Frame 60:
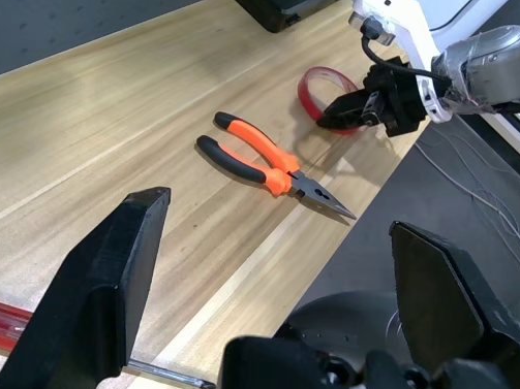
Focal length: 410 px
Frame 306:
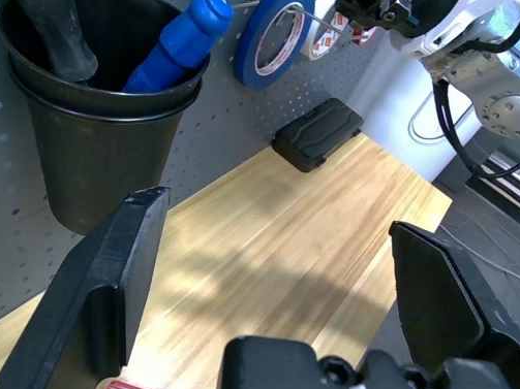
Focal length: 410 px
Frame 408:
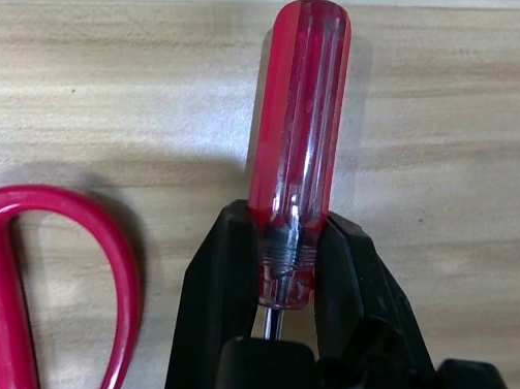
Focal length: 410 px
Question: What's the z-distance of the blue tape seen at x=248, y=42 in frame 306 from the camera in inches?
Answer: 14.9 in

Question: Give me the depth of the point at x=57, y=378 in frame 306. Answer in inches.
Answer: 2.5 in

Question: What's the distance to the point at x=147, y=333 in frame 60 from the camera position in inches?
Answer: 10.3 in

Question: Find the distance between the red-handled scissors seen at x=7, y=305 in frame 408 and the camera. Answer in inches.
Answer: 4.3 in

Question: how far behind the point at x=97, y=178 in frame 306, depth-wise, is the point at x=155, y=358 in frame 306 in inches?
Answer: 7.7 in

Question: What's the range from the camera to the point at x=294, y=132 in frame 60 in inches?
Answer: 15.9 in

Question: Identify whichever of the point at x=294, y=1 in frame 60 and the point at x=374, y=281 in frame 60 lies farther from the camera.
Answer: The point at x=374, y=281 in frame 60

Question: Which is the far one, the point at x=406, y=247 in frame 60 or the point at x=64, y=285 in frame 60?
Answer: The point at x=406, y=247 in frame 60

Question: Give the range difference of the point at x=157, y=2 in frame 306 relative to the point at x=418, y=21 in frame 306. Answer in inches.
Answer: -2.3 in

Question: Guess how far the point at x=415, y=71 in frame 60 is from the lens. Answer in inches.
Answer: 13.6 in

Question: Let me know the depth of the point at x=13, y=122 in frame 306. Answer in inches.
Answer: 9.5 in

